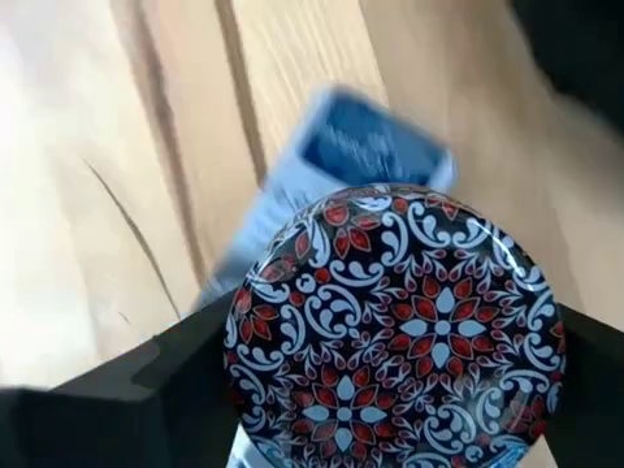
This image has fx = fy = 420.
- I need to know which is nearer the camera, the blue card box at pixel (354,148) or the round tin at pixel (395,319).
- the round tin
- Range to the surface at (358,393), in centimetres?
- 7.3 centimetres
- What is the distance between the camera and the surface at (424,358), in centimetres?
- 7.1 centimetres
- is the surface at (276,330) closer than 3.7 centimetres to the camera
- no
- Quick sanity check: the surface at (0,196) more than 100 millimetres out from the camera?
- yes
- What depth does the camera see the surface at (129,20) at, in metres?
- 0.161 metres
